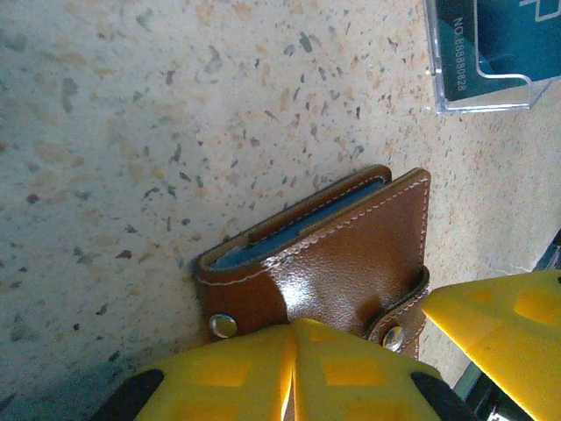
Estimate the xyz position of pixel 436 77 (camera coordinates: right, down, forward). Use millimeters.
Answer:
(60, -51, 131)

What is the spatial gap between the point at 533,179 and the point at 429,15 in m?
0.26

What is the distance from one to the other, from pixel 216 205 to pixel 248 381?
36 millimetres

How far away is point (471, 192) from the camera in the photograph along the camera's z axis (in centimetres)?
19.4

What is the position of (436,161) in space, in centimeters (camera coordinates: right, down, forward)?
(7.0, -2.2, 15.2)

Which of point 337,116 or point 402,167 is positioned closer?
point 337,116

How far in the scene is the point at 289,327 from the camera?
83 millimetres

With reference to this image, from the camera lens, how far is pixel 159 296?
0.07 m

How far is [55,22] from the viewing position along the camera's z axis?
4.9 cm

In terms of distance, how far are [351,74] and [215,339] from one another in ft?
0.26

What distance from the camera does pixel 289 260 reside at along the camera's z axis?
0.08m

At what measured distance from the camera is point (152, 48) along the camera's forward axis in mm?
59

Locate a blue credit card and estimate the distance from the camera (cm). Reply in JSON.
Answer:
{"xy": [289, 230], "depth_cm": 8.7}

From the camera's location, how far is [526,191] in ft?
0.97

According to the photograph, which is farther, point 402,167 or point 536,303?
point 402,167

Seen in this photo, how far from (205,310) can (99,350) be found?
22 mm

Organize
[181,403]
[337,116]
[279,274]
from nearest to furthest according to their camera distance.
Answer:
[181,403] → [279,274] → [337,116]

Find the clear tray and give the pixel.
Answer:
[482, 98]

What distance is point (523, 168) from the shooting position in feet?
0.89
